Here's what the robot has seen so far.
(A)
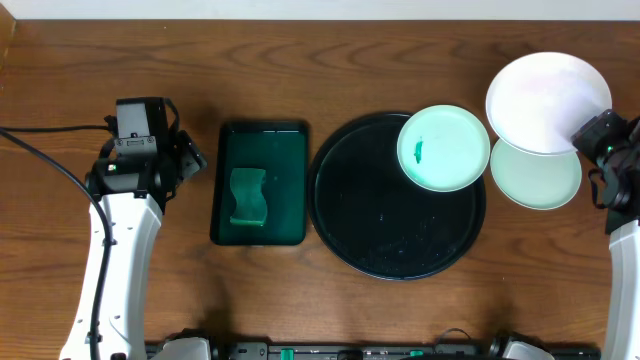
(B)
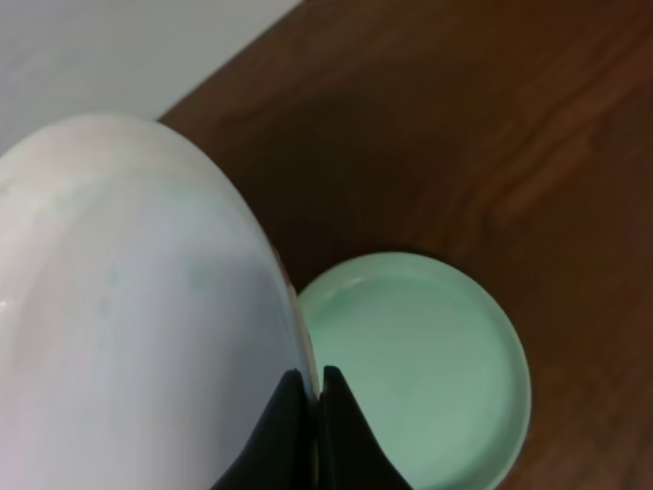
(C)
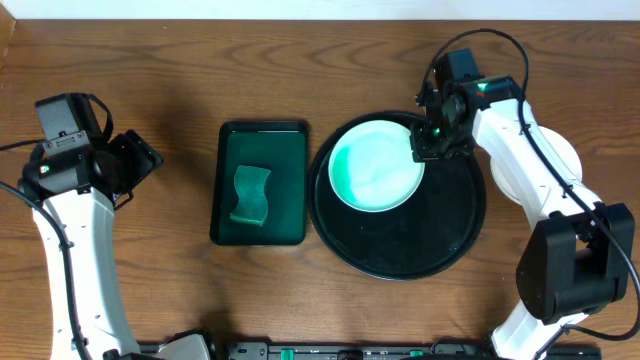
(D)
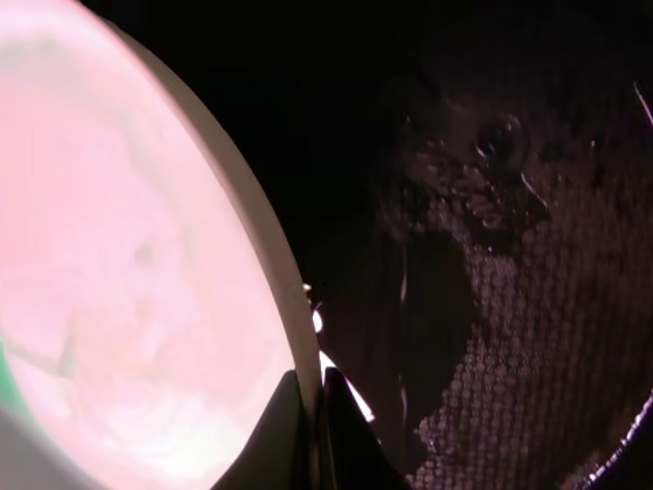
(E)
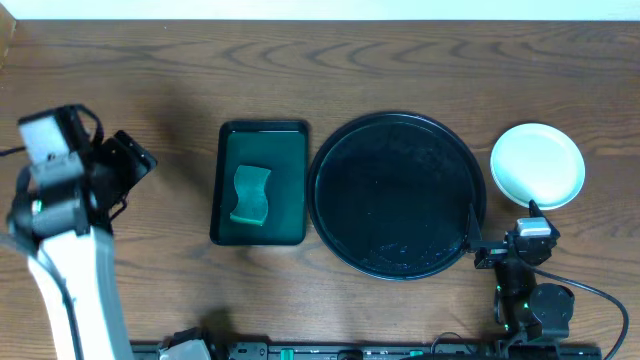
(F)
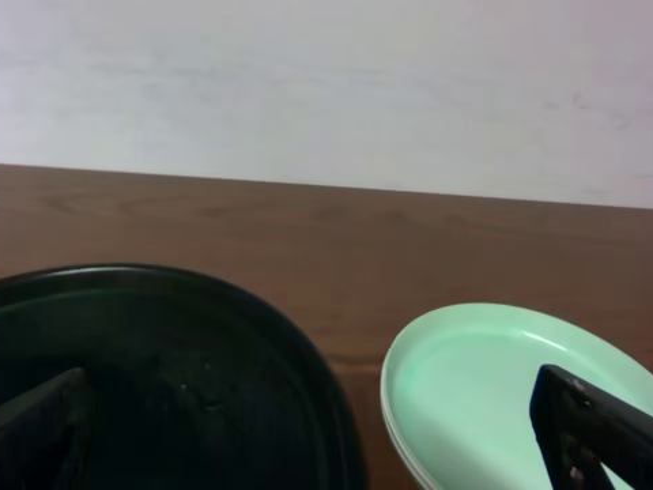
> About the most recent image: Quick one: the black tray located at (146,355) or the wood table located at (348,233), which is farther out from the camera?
As for the wood table located at (348,233) and the black tray located at (146,355), the farther away is the wood table.
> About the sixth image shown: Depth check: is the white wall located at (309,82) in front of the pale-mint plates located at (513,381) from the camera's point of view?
no
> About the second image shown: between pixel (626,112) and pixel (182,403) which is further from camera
Comparing pixel (182,403) and pixel (626,112), the more distant object is pixel (626,112).
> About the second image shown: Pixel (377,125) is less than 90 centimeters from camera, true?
yes
